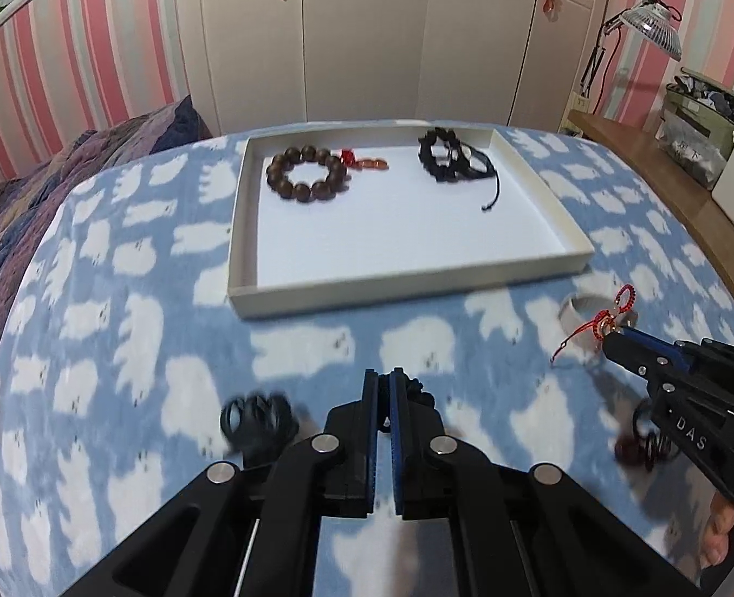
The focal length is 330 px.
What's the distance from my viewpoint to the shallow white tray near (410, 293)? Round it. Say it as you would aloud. twenty-seven centimetres
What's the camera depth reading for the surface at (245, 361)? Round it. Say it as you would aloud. twenty-four centimetres
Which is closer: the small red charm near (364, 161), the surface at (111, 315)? the surface at (111, 315)
